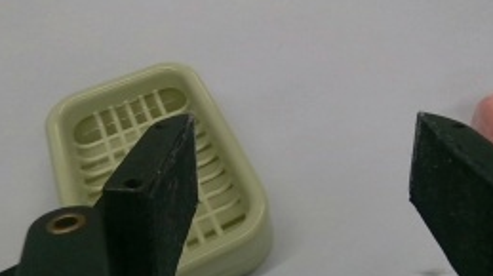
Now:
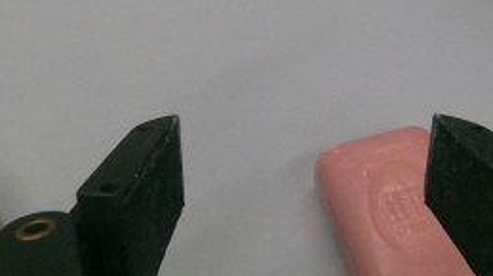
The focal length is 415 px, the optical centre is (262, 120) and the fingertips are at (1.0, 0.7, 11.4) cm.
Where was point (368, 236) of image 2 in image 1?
out of view
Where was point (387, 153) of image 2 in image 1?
out of view
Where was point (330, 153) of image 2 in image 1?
[489, 99]
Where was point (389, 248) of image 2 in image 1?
out of view
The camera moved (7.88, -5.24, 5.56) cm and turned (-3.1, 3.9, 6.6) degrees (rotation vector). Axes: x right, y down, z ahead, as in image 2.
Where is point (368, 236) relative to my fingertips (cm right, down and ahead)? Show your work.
Match in image 1: out of view, so can't triangulate
Depth by eye ≈ 15.4 cm
Right of the camera = (x - centre x) · depth / focal length = (368 - 262) · 15.4 / 415 = 3.9 cm
Down from the camera = (y - centre y) · depth / focal length = (236 - 120) · 15.4 / 415 = 4.3 cm
From the fingertips = (right, down, depth) - fingertips = (3.9, 4.3, 15.4) - (1.0, 0.7, 11.4) = (2.9, 3.6, 4.0) cm
Between the fingers? no
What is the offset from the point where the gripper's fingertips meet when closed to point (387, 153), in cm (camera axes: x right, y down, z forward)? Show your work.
Match in image 1: out of view, so can't triangulate
Depth by eye ≈ 17.3 cm
Right of the camera = (x - centre x) · depth / focal length = (387 - 262) · 17.3 / 415 = 5.2 cm
Down from the camera = (y - centre y) · depth / focal length = (153 - 120) · 17.3 / 415 = 1.4 cm
From the fingertips = (right, down, depth) - fingertips = (5.2, 1.4, 17.3) - (1.0, 0.7, 11.4) = (4.2, 0.7, 5.9) cm
Between the fingers? no
